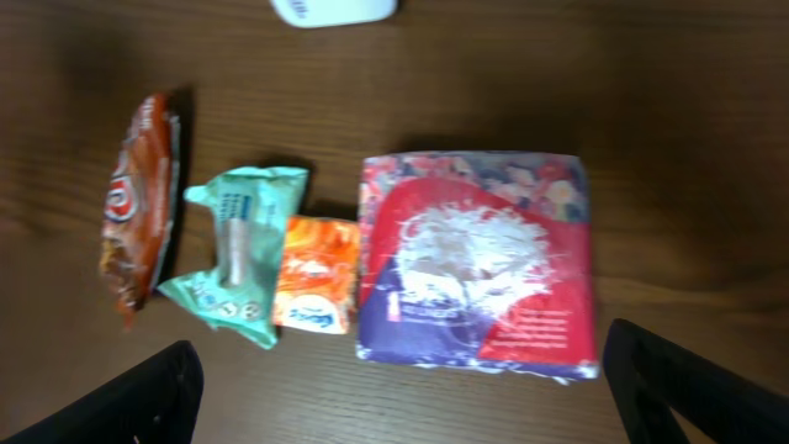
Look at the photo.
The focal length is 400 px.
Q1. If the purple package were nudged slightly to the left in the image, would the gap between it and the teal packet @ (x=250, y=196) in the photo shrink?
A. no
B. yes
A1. B

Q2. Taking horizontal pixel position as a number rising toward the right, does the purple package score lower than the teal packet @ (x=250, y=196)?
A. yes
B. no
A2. B

